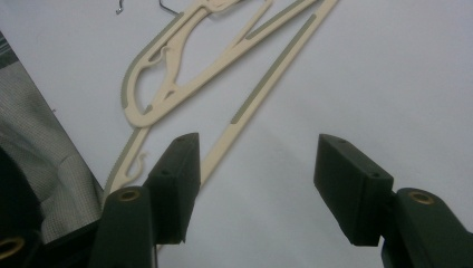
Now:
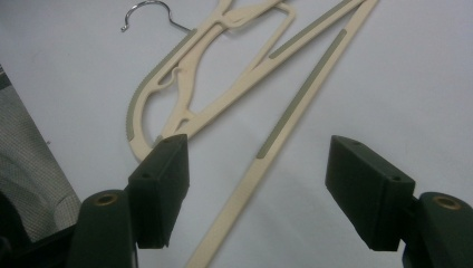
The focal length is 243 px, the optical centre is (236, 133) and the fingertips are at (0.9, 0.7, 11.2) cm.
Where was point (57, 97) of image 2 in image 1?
[60, 71]
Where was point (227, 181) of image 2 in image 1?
[205, 142]
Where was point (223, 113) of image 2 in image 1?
[205, 86]
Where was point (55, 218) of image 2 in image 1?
[58, 175]
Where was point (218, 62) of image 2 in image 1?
[202, 42]
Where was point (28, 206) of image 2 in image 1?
[33, 166]
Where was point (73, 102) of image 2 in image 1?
[74, 75]
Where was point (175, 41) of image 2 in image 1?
[164, 23]
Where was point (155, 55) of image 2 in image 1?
[146, 35]
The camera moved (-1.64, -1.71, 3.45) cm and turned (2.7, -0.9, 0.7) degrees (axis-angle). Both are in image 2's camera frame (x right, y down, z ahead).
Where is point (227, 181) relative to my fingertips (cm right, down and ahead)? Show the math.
In image 1: (205, 142)
Lens distortion: small
Without the rotation = (205, 142) rotated by (-2.7, 0.9, -0.7) degrees = (209, 154)
Shift in y = 154 - 181 = -27 px
Pixels from centre = 154 - 133 = 21 px
Depth = (focal length * move down - pixels from centre * move ahead) / shift = (243 * (-1.71) - 21 * 3.45) / (-27) = (-415.53 - 72.45) / (-27) = -487.98 / (-27) = 18.1 cm
Right of the camera = (x - centre x) * depth / focal length = (227 - 236) * 18.1 / 243 = -0.7 cm
Down from the camera = (y - centre y) * depth / focal length = (181 - 133) * 18.1 / 243 = 3.6 cm
Offset = (right, down, depth) - fingertips = (-0.7, 3.6, 18.1) - (0.9, 0.7, 11.2) = (-1.6, 2.9, 6.9) cm
Between the fingers? no
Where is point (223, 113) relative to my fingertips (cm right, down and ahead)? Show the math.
In image 1: (205, 86)
Lens distortion: small
Without the rotation = (205, 86) rotated by (-2.7, 0.9, -0.7) degrees = (209, 98)
Shift in y = 98 - 113 = -15 px
Pixels from centre = 98 - 133 = -35 px
Depth = (focal length * move down - pixels from centre * move ahead) / shift = (243 * (-1.71) - (-35) * 3.45) / (-15) = (-415.53 - (-120.75)) / (-15) = -294.78 / (-15) = 19.7 cm
Right of the camera = (x - centre x) * depth / focal length = (223 - 236) * 19.7 / 243 = -1.1 cm
Down from the camera = (y - centre y) * depth / focal length = (113 - 133) * 19.7 / 243 = -1.6 cm
Offset = (right, down, depth) - fingertips = (-1.1, -1.6, 19.7) - (0.9, 0.7, 11.2) = (-2.0, -2.3, 8.5) cm
Between the fingers? no
